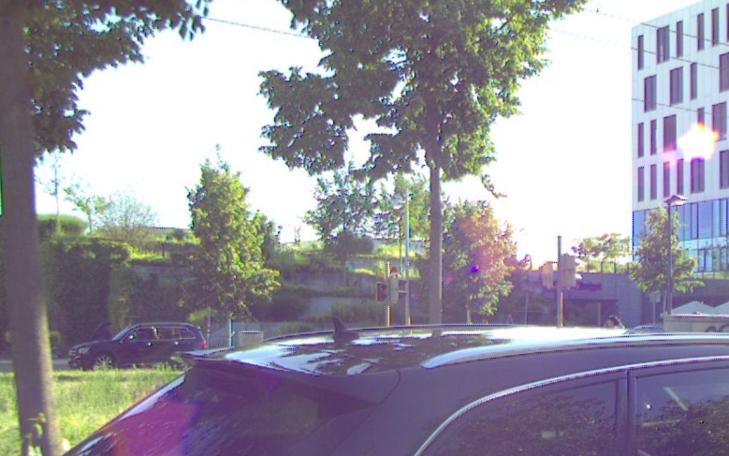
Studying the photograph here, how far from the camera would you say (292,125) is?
1930cm

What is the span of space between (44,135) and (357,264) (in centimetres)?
4437

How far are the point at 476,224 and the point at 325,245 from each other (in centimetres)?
3046

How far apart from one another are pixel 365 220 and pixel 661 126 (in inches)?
1087

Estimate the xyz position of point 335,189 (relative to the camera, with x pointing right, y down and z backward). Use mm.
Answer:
(-1574, -2012, -51629)

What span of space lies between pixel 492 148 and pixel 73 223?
3681 centimetres

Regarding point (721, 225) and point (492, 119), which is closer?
point (492, 119)

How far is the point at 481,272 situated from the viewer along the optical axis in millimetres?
33889

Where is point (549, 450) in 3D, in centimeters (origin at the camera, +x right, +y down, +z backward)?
(44, 51, -216)

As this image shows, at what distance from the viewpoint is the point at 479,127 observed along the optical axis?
71.3ft

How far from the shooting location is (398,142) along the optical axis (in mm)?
20460

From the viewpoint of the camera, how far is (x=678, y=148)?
71732 mm

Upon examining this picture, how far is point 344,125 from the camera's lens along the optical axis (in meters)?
19.3

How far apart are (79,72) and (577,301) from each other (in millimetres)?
70150

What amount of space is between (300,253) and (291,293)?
11.5m

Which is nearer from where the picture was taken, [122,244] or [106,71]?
[106,71]

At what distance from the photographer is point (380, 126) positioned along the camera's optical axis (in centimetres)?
2028

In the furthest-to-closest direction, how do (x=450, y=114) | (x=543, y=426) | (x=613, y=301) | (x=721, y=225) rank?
(x=613, y=301)
(x=721, y=225)
(x=450, y=114)
(x=543, y=426)

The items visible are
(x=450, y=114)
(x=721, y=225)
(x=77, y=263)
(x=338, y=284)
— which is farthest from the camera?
(x=721, y=225)

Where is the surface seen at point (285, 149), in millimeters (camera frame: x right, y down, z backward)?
(-1635, -1551, -19489)

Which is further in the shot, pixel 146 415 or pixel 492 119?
pixel 492 119

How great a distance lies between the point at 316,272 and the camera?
53492 millimetres

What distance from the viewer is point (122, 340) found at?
2.33 m
